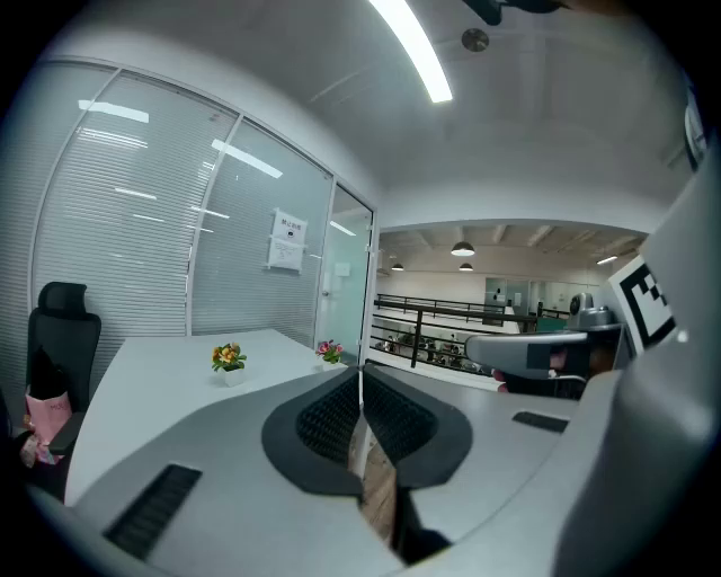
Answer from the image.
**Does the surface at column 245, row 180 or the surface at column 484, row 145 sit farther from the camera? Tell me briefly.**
The surface at column 484, row 145 sits farther back.

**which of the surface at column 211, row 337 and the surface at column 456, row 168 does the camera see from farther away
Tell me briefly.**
The surface at column 456, row 168 is deeper.

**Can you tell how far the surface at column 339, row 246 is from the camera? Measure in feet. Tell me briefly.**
It's roughly 8.4 ft from the lens.

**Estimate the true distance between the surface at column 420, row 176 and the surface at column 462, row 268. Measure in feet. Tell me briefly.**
Around 11.9 ft, point to point.

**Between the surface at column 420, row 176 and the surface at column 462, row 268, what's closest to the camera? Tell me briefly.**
The surface at column 420, row 176 is in front.

